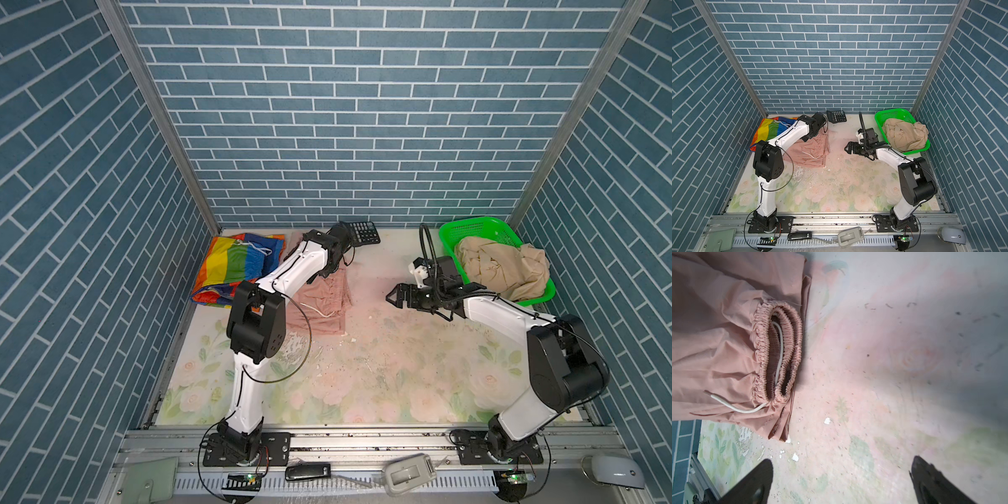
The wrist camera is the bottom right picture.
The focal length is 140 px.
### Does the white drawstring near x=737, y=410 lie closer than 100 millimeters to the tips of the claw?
No.

